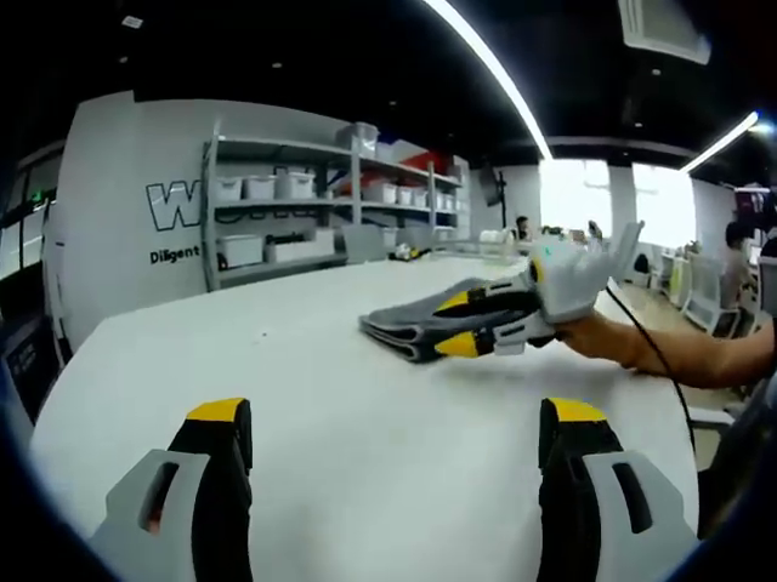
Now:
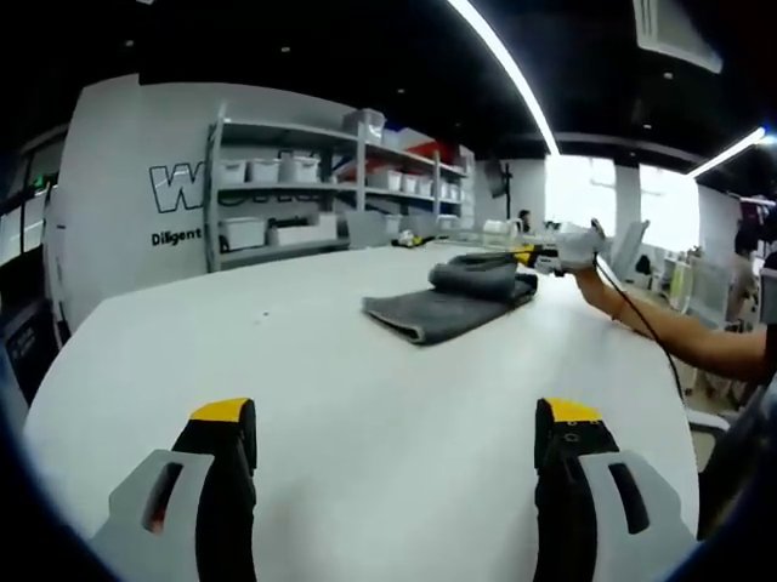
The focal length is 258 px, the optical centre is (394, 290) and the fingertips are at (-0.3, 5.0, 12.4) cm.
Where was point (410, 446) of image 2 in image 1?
[411, 462]
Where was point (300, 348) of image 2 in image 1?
[299, 369]
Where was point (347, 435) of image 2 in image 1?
[348, 453]
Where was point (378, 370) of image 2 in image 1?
[376, 389]
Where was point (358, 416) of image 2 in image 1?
[358, 435]
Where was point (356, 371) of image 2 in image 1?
[354, 391]
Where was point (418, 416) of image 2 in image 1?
[417, 433]
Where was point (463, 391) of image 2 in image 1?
[462, 407]
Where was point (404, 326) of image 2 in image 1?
[400, 345]
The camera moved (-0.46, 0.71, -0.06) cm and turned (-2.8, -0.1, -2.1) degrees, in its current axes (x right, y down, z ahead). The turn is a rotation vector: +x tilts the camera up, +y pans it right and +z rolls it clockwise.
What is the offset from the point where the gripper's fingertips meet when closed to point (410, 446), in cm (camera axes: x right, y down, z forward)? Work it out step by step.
Match in image 1: (411, 462)
Lens distortion: too large to triangulate
Estimated depth: about 15.7 cm
Right of the camera: about 1.2 cm
Down from the camera: about 11.0 cm
From the fingertips = (right, down, depth) - fingertips = (1.2, 11.0, 15.7) - (-0.3, 5.0, 12.4) = (1.5, 6.0, 3.3) cm
Would the fingertips close on that exact spot? no
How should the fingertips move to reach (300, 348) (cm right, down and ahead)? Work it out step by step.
Match in image 1: (299, 369)
Lens distortion: small
Corrected for the turn = (299, 369) rotated by (2.8, 0.1, 2.1) degrees = (298, 352)
Disparity in y = 352 - 348 = 4 px, too small to triangulate
Estimated depth: about 29.7 cm
Right of the camera: about -11.5 cm
Down from the camera: about 7.2 cm
From the fingertips = (right, down, depth) - fingertips = (-11.5, 7.2, 29.7) - (-0.3, 5.0, 12.4) = (-11.2, 2.2, 17.3) cm
Would the fingertips close on that exact spot? no
